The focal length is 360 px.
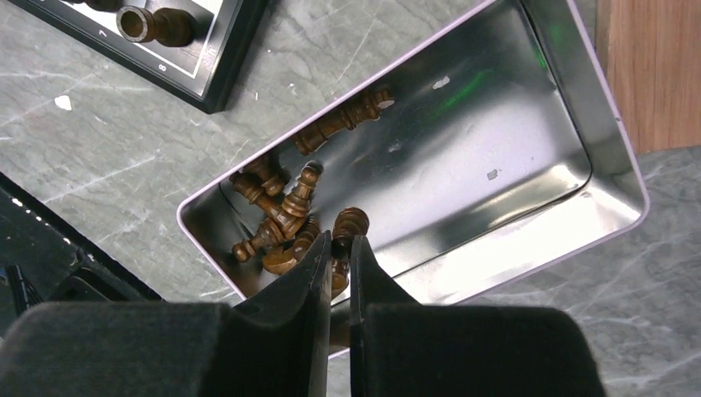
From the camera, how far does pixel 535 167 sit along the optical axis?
0.647 feet

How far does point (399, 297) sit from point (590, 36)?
0.557 feet

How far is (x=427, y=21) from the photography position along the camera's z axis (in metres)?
0.176

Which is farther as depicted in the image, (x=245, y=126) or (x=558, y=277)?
(x=558, y=277)

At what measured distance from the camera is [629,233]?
209 mm

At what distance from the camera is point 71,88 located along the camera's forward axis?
0.668 ft

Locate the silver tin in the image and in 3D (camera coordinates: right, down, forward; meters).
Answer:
(579, 191), at (0.124, -0.003, 0.199)

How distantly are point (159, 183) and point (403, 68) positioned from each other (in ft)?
0.532

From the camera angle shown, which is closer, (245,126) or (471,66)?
(471,66)

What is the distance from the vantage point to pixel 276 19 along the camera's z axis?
0.181 meters

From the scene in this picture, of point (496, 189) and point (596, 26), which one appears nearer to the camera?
point (596, 26)

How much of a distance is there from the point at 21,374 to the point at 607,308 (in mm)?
283

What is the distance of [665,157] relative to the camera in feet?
0.626

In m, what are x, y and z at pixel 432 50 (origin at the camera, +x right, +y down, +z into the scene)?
(0.038, -0.073, 0.179)

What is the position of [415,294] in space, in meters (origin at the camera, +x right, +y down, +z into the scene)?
(0.036, 0.061, 0.224)

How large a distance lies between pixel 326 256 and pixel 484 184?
0.126 m

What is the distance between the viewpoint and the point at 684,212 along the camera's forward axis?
20.2cm

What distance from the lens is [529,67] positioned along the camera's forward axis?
0.584 feet
